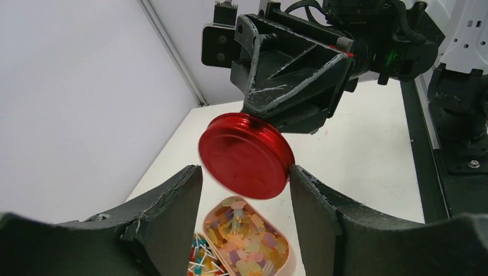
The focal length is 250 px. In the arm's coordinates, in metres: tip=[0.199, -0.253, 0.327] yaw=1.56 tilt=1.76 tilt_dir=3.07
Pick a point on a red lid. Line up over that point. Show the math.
Red lid: pixel (246, 153)
Where the gripper would land: (245, 171)
Error right in the image: about 0.004 m
Error up in the image: about 0.004 m
Image right, in the arm's axes = (cos(yaw), sin(yaw)) = (cos(1.56), sin(1.56)) = (0.011, 1.000)
Image up, in the arm's axes = (-sin(yaw), cos(yaw)) = (-1.000, 0.011)
Move = error right * image right + error up * image up = 0.004 * (0.011, 1.000) + 0.004 * (-1.000, 0.011) = (-0.004, 0.004) m
New position = tip + move = (0.199, -0.253) + (-0.004, 0.004) = (0.195, -0.249) m
Length of the move = sqrt((-0.004)^2 + 0.004^2) = 0.006 m
Lined up already (within 0.02 m)? 0.006 < 0.02, so yes
